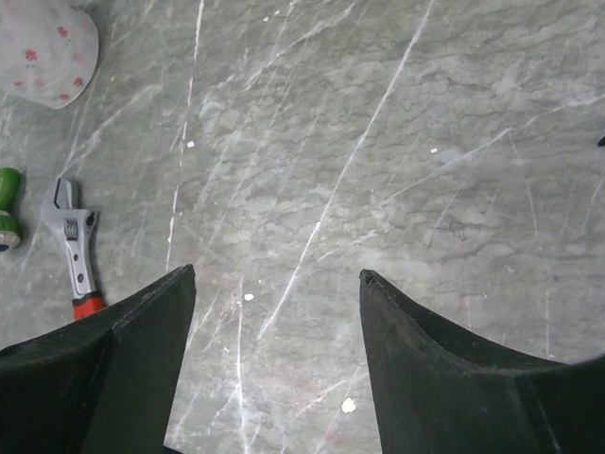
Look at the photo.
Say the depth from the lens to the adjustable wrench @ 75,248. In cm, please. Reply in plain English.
The camera sees the adjustable wrench @ 75,248 at a depth of 38.6 cm.

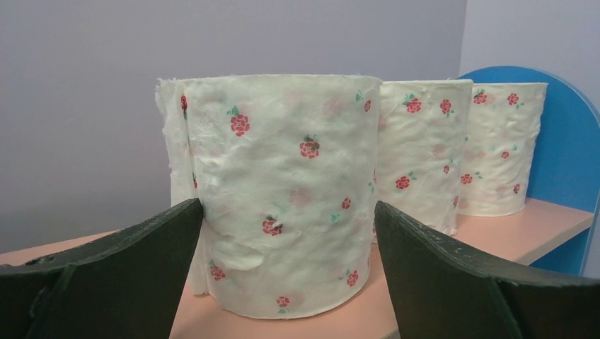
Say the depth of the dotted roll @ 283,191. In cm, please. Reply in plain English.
The camera sees the dotted roll @ 283,191 at a depth of 12.8 cm.

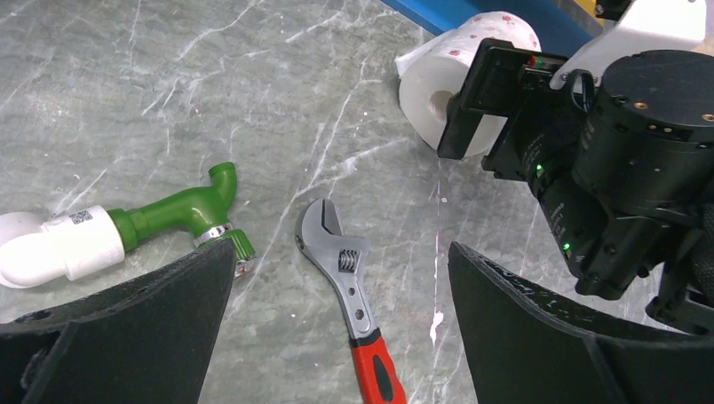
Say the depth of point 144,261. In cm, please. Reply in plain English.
The camera sees point 144,261 at a depth of 26.5 cm.

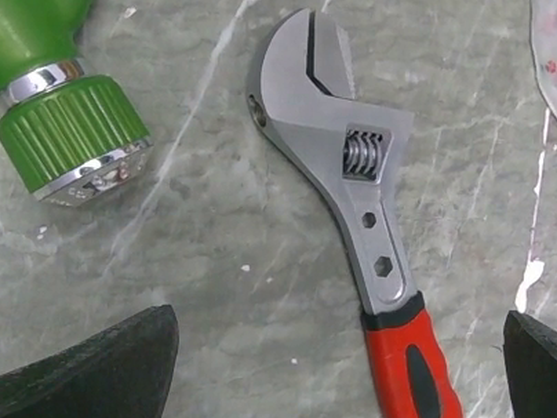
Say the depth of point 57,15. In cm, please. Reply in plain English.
The camera sees point 57,15 at a depth of 18.7 cm.

